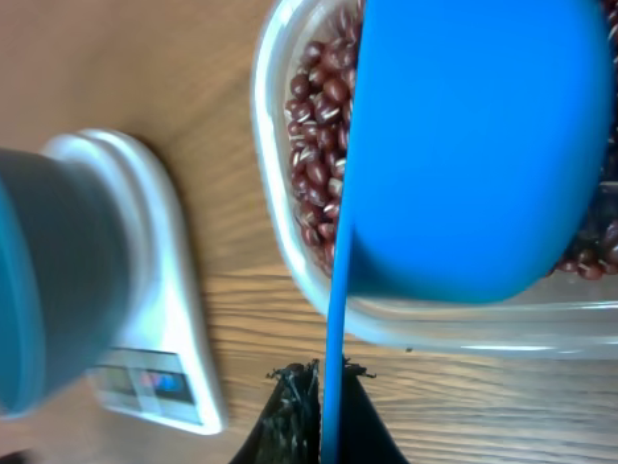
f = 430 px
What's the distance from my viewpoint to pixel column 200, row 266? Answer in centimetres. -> It's about 29.2 centimetres away.
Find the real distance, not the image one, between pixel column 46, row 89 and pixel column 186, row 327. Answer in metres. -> That's roughly 0.273 metres.
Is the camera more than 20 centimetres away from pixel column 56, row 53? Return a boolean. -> true
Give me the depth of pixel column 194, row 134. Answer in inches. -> Approximately 10.9 inches.
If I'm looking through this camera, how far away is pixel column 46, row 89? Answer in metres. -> I'd say 0.396 metres.
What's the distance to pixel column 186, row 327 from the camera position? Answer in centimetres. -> That's 28.1 centimetres.
